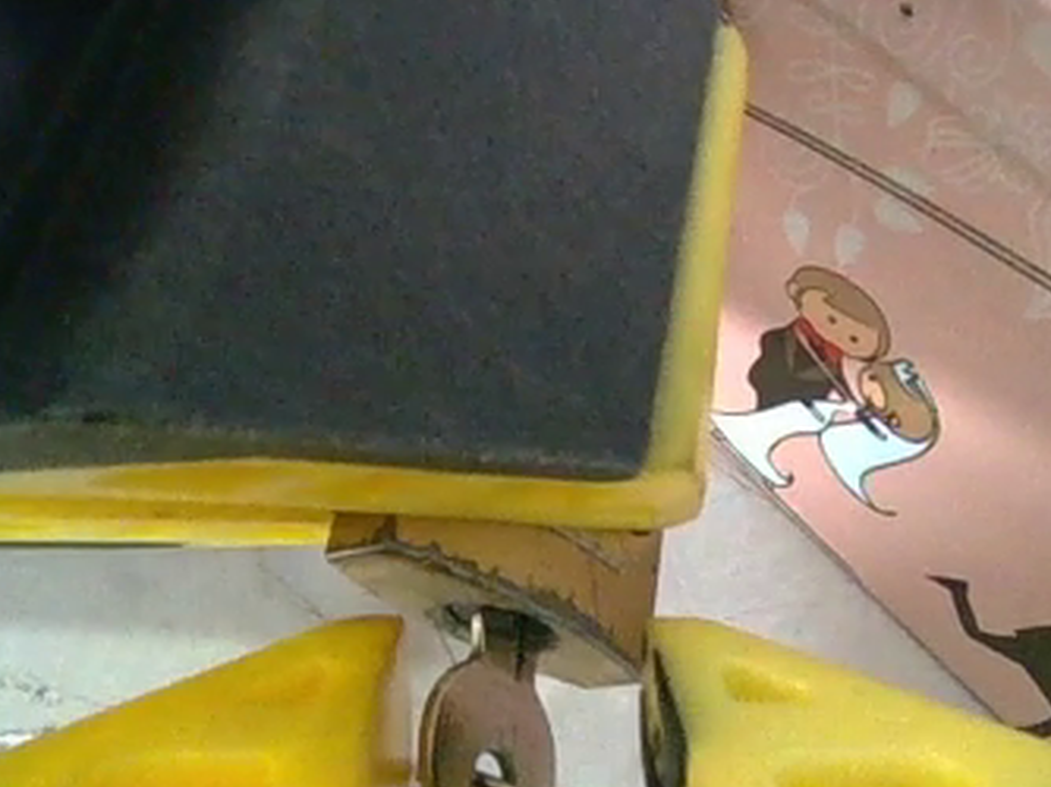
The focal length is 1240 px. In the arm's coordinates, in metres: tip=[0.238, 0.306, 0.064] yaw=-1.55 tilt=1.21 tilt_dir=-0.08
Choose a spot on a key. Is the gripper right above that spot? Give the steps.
Key: pixel (473, 728)
Spot straight below the gripper: (527, 681)
Gap right in the image ≈ -0.003 m
Gap up in the image ≈ -0.003 m
Image right, in the arm's axes = (cos(yaw), sin(yaw)) = (cos(-1.55), sin(-1.55)) = (0.021, -1.000)
Image up, in the arm's axes = (-sin(yaw), cos(yaw)) = (1.000, 0.021)
Move = gap right × image right + gap up × image up = -0.003 × (0.021, -1.000) + (-0.003) × (1.000, 0.021) = (-0.003, 0.003) m
New position = tip + move = (0.238, 0.306) + (-0.003, 0.003) = (0.235, 0.309) m
Distance to move = √((-0.003)² + 0.003²) = 0.004 m
Lined up (within 0.02 m)? 0.004 < 0.02, so yes
